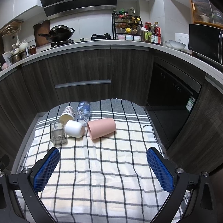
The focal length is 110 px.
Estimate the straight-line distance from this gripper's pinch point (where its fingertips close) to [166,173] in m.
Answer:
0.081

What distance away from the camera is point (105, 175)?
0.992ft

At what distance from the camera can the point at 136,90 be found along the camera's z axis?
1.112 metres

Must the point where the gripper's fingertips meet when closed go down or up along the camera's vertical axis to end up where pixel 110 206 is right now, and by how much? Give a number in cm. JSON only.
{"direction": "down", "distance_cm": 23.6}

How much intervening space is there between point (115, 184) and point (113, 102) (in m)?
0.448

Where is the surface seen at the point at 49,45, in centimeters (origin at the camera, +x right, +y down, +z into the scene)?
(-87.7, -98.5, 111.2)

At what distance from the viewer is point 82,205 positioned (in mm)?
216

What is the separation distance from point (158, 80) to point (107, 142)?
73.6cm

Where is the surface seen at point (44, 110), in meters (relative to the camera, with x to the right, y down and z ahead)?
(-0.868, -0.023, 1.171)

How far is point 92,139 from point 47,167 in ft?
1.100

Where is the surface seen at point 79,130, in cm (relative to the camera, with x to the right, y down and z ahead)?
(-12.6, 7.6, 39.7)

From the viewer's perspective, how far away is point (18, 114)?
0.789 metres

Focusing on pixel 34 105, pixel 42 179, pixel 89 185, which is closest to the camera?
pixel 42 179

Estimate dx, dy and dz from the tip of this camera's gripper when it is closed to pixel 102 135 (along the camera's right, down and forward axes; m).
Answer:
(-0.024, 0.051, 0.285)

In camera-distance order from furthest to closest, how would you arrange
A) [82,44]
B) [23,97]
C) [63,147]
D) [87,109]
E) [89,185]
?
[23,97]
[82,44]
[87,109]
[63,147]
[89,185]

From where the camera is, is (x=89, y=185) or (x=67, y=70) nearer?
(x=89, y=185)

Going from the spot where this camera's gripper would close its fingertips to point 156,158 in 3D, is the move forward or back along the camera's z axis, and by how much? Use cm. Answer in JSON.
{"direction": "back", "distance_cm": 4.0}

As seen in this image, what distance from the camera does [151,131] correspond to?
0.458 metres

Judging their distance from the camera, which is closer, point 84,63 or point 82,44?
point 82,44

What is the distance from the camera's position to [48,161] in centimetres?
7.6

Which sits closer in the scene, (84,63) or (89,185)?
(89,185)

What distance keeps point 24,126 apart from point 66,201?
106.8 centimetres

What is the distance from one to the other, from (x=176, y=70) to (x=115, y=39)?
655 millimetres

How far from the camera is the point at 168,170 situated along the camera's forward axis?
0.067m

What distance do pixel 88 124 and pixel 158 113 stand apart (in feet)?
2.472

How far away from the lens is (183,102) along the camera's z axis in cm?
54.9

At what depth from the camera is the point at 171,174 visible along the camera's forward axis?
62mm
